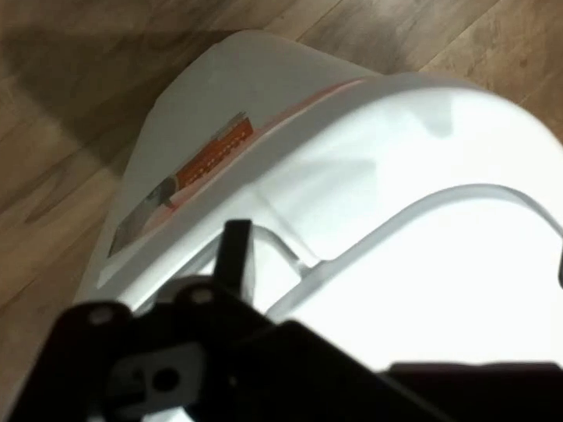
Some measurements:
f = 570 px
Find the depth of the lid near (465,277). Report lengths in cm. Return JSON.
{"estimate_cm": 23.0}
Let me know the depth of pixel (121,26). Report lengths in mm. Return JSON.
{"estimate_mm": 677}
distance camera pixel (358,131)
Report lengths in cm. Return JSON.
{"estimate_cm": 21.5}
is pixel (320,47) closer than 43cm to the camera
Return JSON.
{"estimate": false}
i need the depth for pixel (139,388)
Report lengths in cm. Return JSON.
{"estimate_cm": 11.5}
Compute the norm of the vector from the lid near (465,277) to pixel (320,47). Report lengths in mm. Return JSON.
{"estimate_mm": 550}
